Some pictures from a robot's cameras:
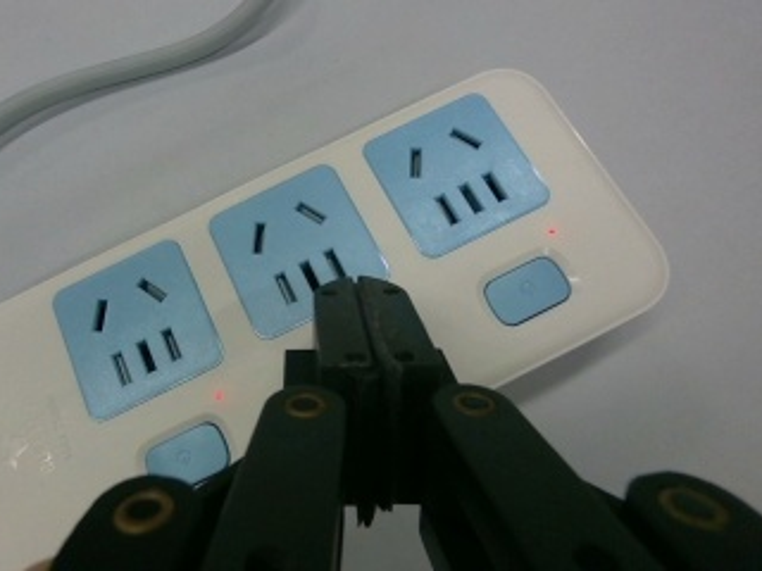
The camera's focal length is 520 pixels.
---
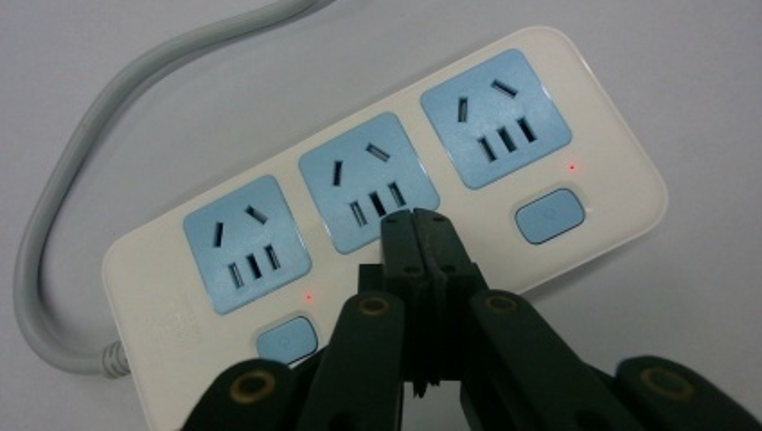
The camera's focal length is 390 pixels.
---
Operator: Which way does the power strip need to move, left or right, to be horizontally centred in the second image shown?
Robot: left
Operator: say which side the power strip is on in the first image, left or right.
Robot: left
